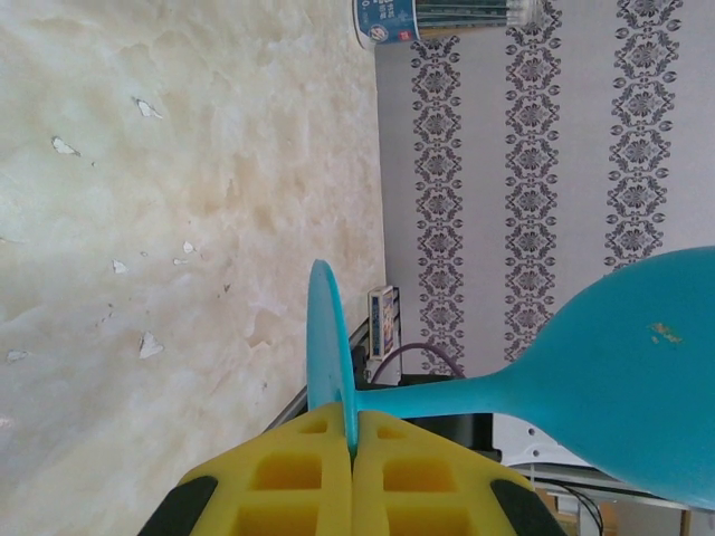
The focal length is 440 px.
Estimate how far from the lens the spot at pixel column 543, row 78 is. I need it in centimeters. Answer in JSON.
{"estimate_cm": 59.4}

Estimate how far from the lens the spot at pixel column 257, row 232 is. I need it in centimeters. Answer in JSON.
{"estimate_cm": 31.0}

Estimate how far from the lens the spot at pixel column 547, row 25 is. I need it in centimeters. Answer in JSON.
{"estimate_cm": 57.9}

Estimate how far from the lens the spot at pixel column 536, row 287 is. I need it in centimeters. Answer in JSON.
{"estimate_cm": 65.5}

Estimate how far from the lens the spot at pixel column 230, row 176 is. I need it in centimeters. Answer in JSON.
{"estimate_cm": 27.9}

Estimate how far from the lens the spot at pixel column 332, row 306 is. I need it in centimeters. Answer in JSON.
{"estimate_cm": 10.4}

